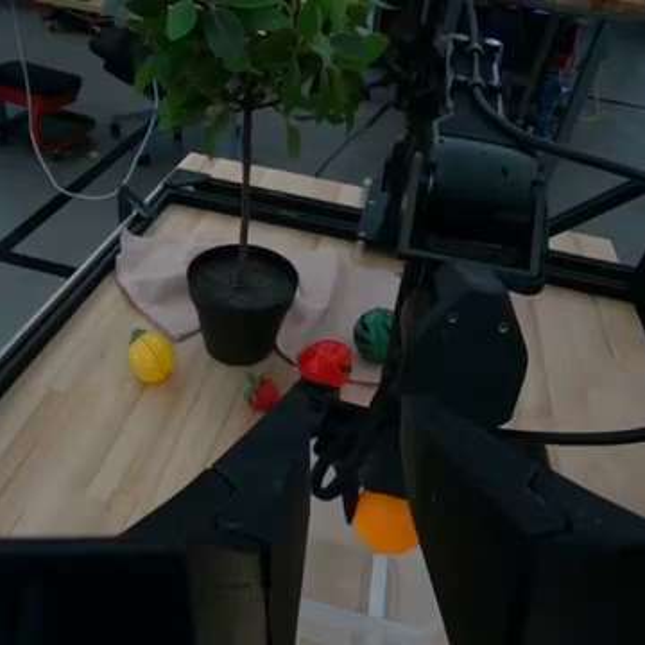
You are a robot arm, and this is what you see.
Width across the yellow fruit at (151,348), please. Approx. 48 millimeters.
Estimate the real-world distance between the yellow fruit at (151,348) and the potted plant at (242,54). Approx. 324 millimeters.
